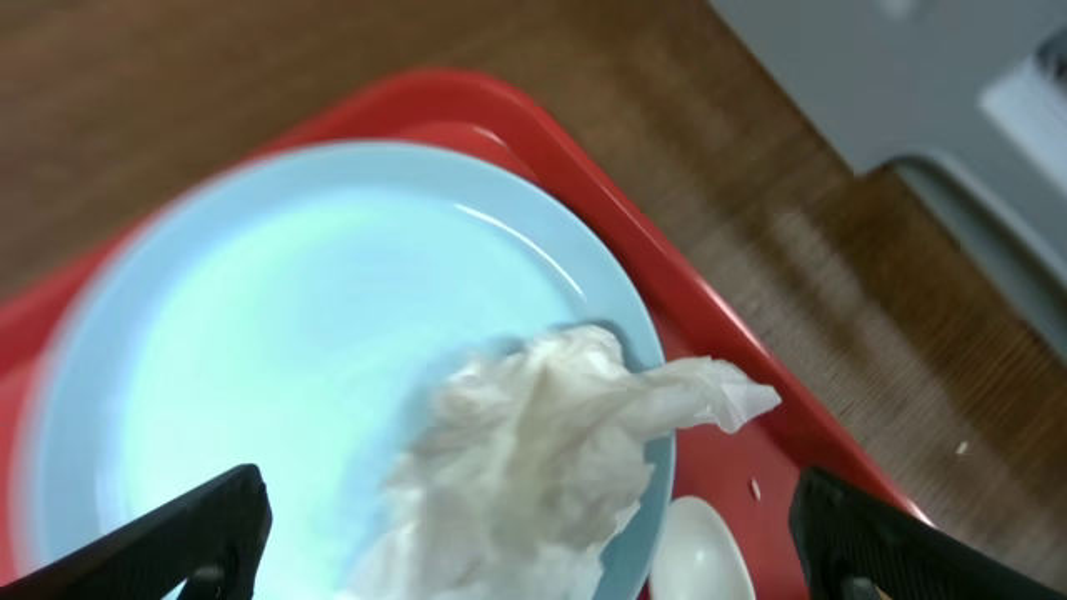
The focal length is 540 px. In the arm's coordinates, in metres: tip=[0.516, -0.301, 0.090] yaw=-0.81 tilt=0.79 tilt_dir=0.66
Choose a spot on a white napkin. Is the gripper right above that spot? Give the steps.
White napkin: at (517, 484)
Going straight down, the gripper lands at: (510, 490)
Error right in the image ≈ 0.001 m
Error up in the image ≈ 0.001 m
Image right, in the arm's axes = (cos(yaw), sin(yaw)) = (cos(-0.81), sin(-0.81)) = (0.689, -0.724)
Image up, in the arm's axes = (-sin(yaw), cos(yaw)) = (0.724, 0.689)
Move = error right * image right + error up * image up = 0.001 * (0.689, -0.724) + 0.001 * (0.724, 0.689) = (0.001, 0.000) m
Target = tip + move = (0.516, -0.301) + (0.001, 0.000) = (0.517, -0.301) m
Length of the move = sqrt(0.001^2 + 0.000^2) = 0.001 m
Lined up (within 0.02 m)? 0.001 < 0.02, so yes
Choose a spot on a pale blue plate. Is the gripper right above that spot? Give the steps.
Pale blue plate: at (364, 260)
Going straight down, the gripper lands at: (510, 490)
Error right in the image ≈ -0.051 m
Error up in the image ≈ 0.074 m
Image right, in the arm's axes = (cos(yaw), sin(yaw)) = (cos(-0.81), sin(-0.81)) = (0.689, -0.724)
Image up, in the arm's axes = (-sin(yaw), cos(yaw)) = (0.724, 0.689)
Move = error right * image right + error up * image up = -0.051 * (0.689, -0.724) + 0.074 * (0.724, 0.689) = (0.018, 0.088) m
Target = tip + move = (0.516, -0.301) + (0.018, 0.088) = (0.534, -0.213) m
Length of the move = sqrt(0.018^2 + 0.088^2) = 0.090 m
Lined up (within 0.02 m)? 0.090 >= 0.02, so no
